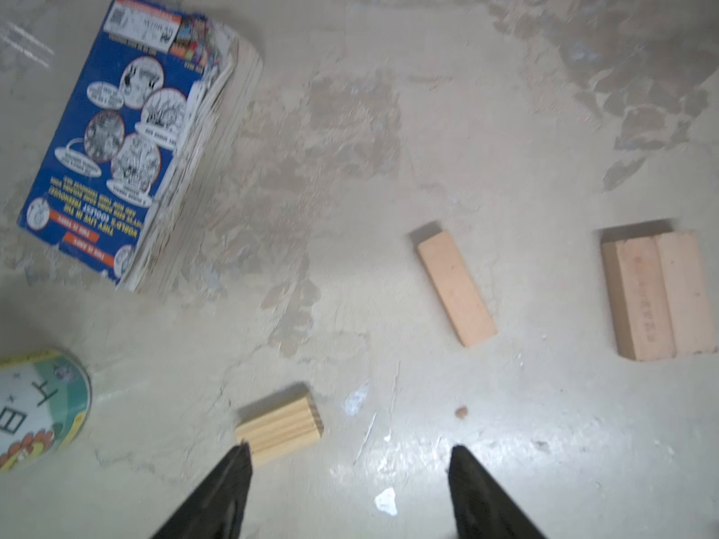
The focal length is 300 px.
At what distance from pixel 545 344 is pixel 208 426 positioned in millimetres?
261

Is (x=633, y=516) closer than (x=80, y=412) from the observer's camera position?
Yes

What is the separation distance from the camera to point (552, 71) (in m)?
0.23

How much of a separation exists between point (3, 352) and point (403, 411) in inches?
13.62

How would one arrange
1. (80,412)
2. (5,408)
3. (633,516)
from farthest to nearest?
(80,412), (633,516), (5,408)

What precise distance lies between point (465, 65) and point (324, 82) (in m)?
0.11

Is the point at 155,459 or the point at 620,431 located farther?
the point at 155,459

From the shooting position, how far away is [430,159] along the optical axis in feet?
0.76

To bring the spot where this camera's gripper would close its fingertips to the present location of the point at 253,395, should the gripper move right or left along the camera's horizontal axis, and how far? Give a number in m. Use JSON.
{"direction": "left", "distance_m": 0.080}

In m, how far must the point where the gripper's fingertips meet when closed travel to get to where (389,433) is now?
0.15

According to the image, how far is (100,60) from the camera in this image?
0.757 ft

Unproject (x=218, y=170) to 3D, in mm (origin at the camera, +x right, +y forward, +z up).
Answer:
(-117, 243, 76)

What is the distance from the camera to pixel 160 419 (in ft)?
0.80

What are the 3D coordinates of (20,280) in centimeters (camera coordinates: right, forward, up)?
(-30.0, 25.7, -0.9)

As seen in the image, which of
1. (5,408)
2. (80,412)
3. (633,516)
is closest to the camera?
(5,408)

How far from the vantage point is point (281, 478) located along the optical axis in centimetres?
23.3

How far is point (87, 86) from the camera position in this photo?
231 millimetres

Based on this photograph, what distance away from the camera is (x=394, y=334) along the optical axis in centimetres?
23.0

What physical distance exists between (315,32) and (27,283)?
12.69 inches

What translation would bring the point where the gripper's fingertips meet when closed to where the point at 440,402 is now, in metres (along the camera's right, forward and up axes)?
(0.062, 0.130, -0.042)

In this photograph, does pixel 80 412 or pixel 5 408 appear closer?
pixel 5 408

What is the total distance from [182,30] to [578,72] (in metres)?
0.30

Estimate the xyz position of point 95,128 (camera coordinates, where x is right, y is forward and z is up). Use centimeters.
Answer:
(-20.7, 22.6, 10.3)

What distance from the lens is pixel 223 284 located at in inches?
9.52

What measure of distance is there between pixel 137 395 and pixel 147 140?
18.9 cm

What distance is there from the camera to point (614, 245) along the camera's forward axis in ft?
0.68

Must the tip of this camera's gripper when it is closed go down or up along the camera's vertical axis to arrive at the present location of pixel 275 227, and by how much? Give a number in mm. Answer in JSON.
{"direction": "up", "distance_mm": 80}
